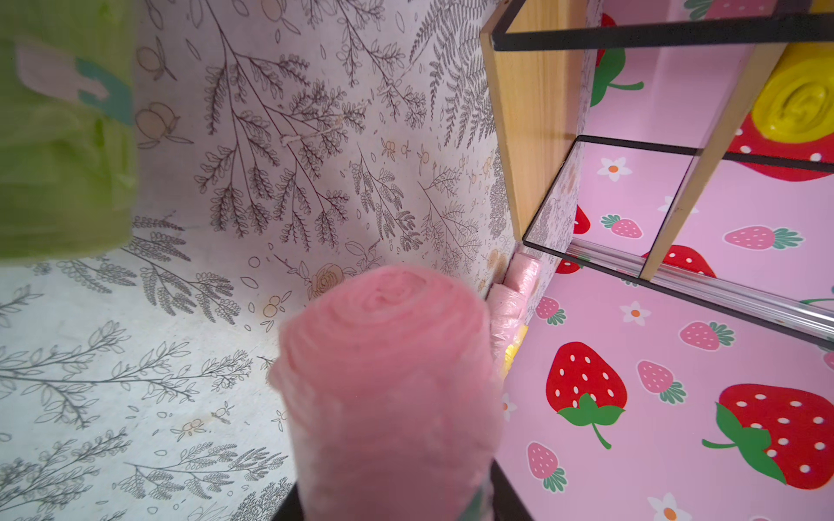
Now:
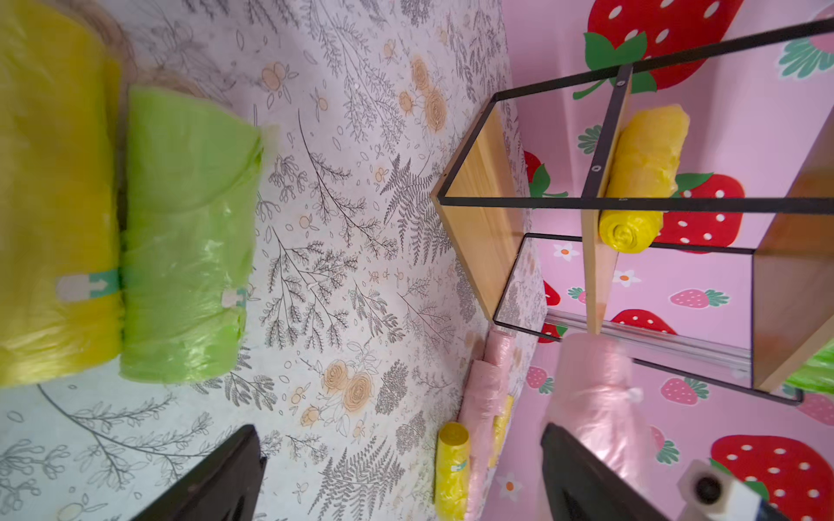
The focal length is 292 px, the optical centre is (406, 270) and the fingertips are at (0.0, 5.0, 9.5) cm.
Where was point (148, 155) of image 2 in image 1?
out of view
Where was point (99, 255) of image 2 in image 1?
out of view
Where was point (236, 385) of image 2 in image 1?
[165, 284]
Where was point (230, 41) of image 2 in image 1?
out of view
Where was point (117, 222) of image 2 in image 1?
out of view
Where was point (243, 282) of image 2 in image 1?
[103, 57]
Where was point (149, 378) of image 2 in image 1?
out of view
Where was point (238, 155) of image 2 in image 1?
out of view
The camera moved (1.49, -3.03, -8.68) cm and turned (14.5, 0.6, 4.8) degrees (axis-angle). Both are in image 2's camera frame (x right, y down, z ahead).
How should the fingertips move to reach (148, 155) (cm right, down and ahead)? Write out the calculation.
Same point in image 1: out of view, so can't triangulate
Depth by eye ≈ 13.3 cm
Right of the camera ≈ -11.8 cm
Down from the camera ≈ -4.9 cm
Offset = (right, down, depth) - fingertips = (-11.8, -4.9, 13.3) - (0.0, 5.0, 9.5) = (-11.8, -9.9, 3.8) cm
Would closing now pinch that exact spot? no
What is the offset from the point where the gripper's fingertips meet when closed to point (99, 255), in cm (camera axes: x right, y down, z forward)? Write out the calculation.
Same point in image 1: out of view, so can't triangulate
Depth by eye ≈ 12.2 cm
Right of the camera = (x - centre x) · depth / focal length = (99 - 406) · 12.2 / 292 = -12.8 cm
Down from the camera = (y - centre y) · depth / focal length = (255 - 270) · 12.2 / 292 = -0.6 cm
Offset = (right, down, depth) - fingertips = (-12.8, -0.6, 12.2) - (0.0, 5.0, 9.5) = (-12.8, -5.6, 2.7) cm
Would closing now pinch that exact spot? no
